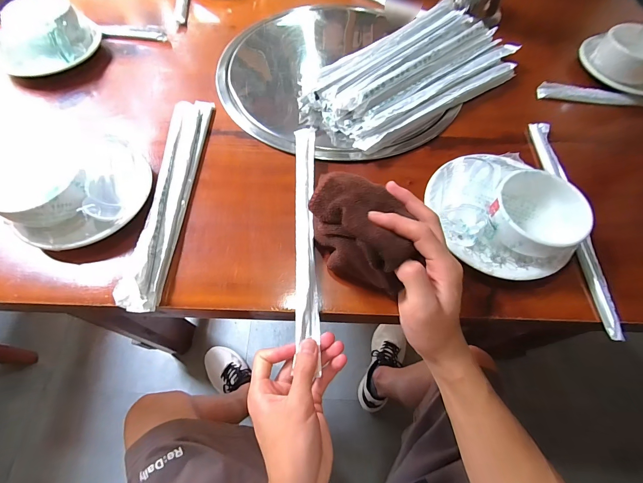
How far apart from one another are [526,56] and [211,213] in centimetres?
52.4

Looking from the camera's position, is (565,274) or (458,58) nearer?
(565,274)

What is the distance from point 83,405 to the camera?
909mm

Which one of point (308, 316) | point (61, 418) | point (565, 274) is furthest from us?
point (61, 418)

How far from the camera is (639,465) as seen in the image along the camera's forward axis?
100.0 centimetres

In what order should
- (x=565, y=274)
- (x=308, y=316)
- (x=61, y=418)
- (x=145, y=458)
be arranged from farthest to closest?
(x=61, y=418) → (x=145, y=458) → (x=565, y=274) → (x=308, y=316)

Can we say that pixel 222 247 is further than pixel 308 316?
Yes

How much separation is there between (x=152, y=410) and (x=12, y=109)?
0.490 m

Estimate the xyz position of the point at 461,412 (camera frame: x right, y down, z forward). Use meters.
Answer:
(0.121, 0.147, 0.269)

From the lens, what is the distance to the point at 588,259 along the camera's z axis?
0.342 metres

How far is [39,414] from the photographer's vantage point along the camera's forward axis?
2.947ft

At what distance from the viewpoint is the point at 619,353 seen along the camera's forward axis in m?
1.038

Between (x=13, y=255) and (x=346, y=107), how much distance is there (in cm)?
42.9

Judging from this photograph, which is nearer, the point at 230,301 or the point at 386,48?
the point at 230,301

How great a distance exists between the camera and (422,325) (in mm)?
248

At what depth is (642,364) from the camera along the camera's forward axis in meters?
0.997

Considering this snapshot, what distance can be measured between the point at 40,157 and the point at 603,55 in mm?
818

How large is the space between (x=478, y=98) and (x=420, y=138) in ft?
0.428

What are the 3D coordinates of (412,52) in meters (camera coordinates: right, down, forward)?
(0.134, -0.279, 0.462)

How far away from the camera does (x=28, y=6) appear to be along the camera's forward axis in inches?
18.65

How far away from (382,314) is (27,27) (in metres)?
0.638

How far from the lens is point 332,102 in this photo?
42.6 centimetres

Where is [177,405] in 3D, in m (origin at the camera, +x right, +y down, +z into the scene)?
(-0.233, 0.267, 0.509)
